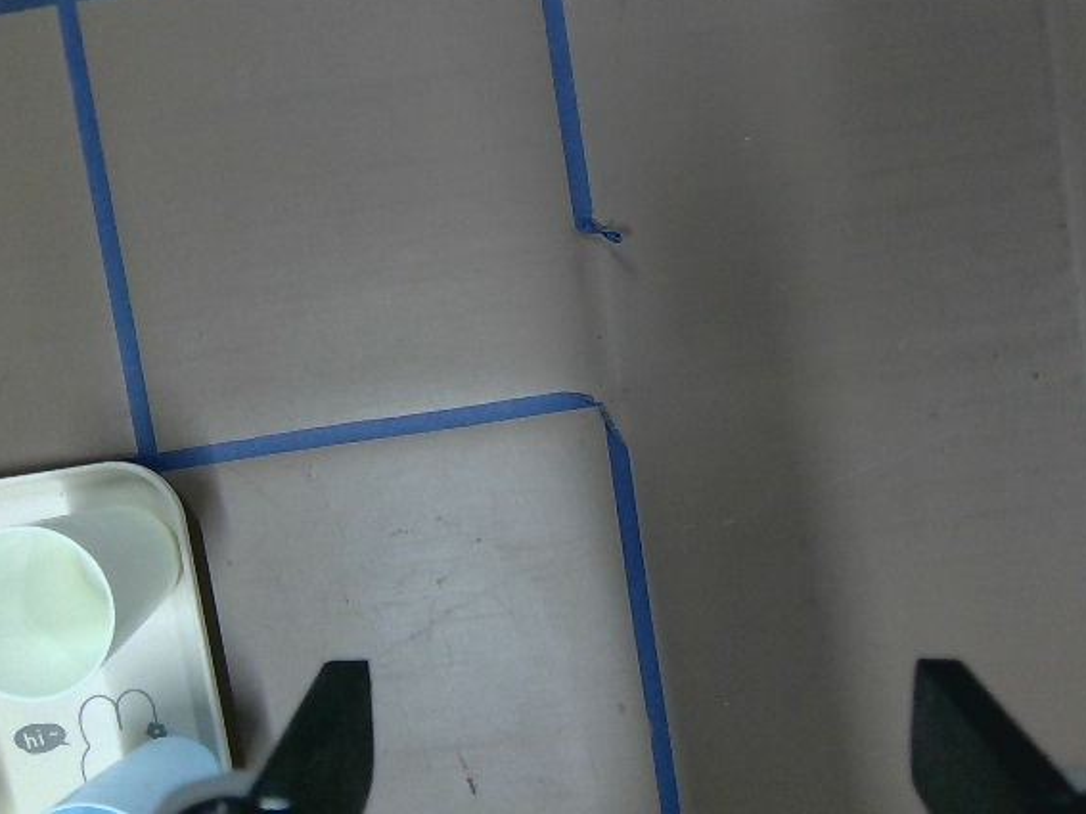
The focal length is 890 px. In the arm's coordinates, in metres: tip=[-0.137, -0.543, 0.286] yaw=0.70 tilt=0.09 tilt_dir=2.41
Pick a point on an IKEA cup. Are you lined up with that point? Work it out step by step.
IKEA cup: pixel (60, 588)
Spot straight below the gripper: (618, 456)
Gap right in the picture ~ -0.295 m
Gap up in the picture ~ -0.064 m
Picture right, in the arm's axes = (cos(yaw), sin(yaw)) = (cos(0.70), sin(0.70)) = (0.765, 0.644)
Picture up, in the arm's axes = (-sin(yaw), cos(yaw)) = (-0.644, 0.765)
Move = gap right * picture right + gap up * picture up = -0.295 * (0.765, 0.644) + (-0.064) * (-0.644, 0.765) = (-0.184, -0.239) m
Target = tip + move = (-0.137, -0.543) + (-0.184, -0.239) = (-0.321, -0.782) m
Distance to move = sqrt((-0.184)**2 + (-0.239)**2) = 0.302 m
Lined up (within 0.02 m)? 0.302 >= 0.02, so no
